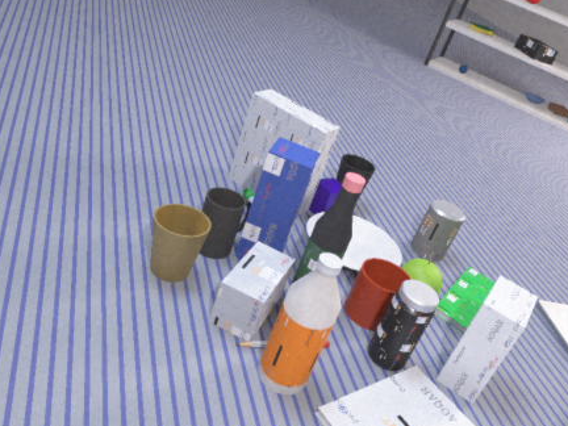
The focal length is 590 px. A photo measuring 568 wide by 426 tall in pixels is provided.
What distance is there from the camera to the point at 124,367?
0.734 metres

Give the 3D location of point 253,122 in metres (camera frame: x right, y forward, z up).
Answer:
(-0.060, 1.148, 0.175)

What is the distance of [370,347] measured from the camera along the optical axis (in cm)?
87.9

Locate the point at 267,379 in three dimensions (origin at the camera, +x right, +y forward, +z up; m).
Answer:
(-0.021, 0.771, -0.219)

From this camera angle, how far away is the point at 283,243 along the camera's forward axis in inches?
37.97

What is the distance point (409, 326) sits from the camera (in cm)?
82.0

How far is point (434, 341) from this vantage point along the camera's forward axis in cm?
96.7

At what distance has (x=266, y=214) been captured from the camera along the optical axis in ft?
3.110

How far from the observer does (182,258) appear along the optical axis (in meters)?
0.865

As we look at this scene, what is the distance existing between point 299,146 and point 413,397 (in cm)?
42.0

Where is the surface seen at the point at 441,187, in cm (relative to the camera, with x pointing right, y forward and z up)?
(41.4, 153.2, 6.8)

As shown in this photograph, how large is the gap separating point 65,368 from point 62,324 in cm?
7.5

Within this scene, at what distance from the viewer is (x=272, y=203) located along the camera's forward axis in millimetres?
935

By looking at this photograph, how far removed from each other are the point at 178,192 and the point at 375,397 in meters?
0.539

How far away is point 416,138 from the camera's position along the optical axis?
1795 millimetres
